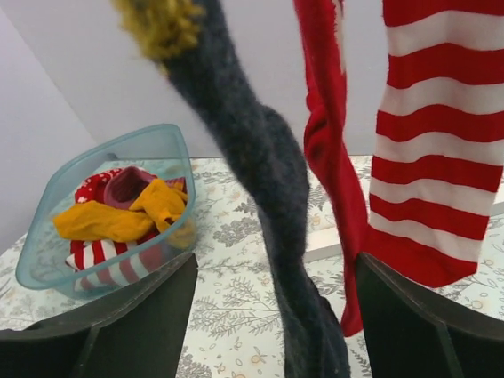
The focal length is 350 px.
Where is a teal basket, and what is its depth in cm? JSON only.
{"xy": [156, 148], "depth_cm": 70.4}
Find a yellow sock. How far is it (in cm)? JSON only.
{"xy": [91, 221], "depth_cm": 47.6}
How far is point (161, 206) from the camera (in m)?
0.478
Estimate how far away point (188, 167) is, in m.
0.519
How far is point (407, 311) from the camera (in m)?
0.091
